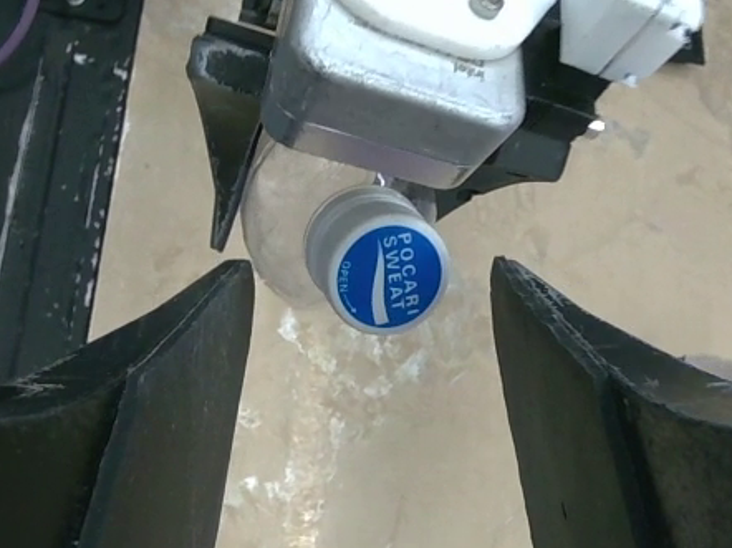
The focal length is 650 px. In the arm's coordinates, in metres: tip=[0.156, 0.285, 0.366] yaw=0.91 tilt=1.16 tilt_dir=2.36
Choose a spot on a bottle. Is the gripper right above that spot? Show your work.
Bottle: at (337, 232)
Where the gripper would land: (371, 270)
Error right in the picture ≈ -0.009 m
Error up in the picture ≈ 0.008 m
Picture right, in the arm's axes = (cos(yaw), sin(yaw)) = (cos(0.91), sin(0.91)) = (0.614, 0.790)
Picture up, in the arm's axes = (-sin(yaw), cos(yaw)) = (-0.790, 0.614)
Move = error right · picture right + error up · picture up = -0.009 · (0.614, 0.790) + 0.008 · (-0.790, 0.614) = (-0.012, -0.002) m
Target = tip + move = (0.156, 0.285) + (-0.012, -0.002) = (0.144, 0.283) m
Length of the move = √((-0.012)² + (-0.002)²) = 0.012 m
Lined up (within 0.02 m)? 0.012 < 0.02, so yes
